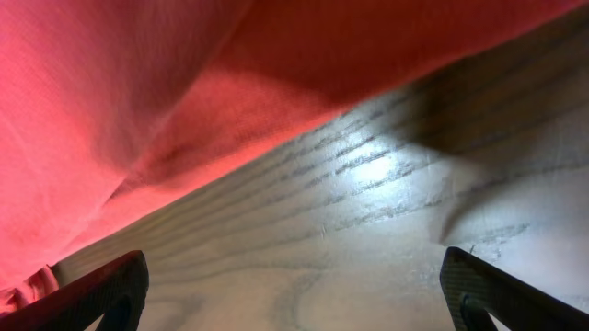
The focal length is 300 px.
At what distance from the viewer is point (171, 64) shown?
0.283ft

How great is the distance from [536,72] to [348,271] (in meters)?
0.091

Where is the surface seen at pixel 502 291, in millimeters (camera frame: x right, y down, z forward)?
(49, 30, 69)

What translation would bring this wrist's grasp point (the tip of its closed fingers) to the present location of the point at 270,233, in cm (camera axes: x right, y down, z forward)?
(-0.9, -0.6, 2.8)

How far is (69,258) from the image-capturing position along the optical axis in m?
0.185

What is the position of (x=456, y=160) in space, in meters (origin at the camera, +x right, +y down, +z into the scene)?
(0.047, -0.001, 0.084)

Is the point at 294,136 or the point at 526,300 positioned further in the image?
the point at 294,136

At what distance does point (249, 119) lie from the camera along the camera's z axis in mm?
92

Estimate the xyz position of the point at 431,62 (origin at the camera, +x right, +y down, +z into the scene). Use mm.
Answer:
(34, -25, 73)

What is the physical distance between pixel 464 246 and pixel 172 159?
0.106 metres

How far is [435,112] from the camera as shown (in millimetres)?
79

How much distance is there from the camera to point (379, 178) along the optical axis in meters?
0.095

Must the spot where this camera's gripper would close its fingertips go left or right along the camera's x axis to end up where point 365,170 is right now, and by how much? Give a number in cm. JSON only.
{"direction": "right", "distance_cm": 2.4}

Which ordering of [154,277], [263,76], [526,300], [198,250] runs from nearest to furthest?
[526,300] < [263,76] < [198,250] < [154,277]

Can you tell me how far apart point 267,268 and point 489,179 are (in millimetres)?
95

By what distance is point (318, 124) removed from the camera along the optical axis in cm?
9.0

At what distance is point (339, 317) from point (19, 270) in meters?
0.205

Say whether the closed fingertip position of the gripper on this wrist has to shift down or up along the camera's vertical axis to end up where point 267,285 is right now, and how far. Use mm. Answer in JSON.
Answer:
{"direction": "down", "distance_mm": 23}

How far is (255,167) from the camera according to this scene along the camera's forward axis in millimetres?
106

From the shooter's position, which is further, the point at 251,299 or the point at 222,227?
the point at 251,299

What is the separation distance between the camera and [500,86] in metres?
0.072

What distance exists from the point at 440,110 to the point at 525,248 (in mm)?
55

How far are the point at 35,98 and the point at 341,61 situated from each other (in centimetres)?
11.0

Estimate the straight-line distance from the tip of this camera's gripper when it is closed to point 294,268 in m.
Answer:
0.038

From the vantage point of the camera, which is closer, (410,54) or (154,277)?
(410,54)

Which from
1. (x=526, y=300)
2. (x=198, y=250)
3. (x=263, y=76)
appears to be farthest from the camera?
(x=198, y=250)

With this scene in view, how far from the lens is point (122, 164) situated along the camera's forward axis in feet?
0.378
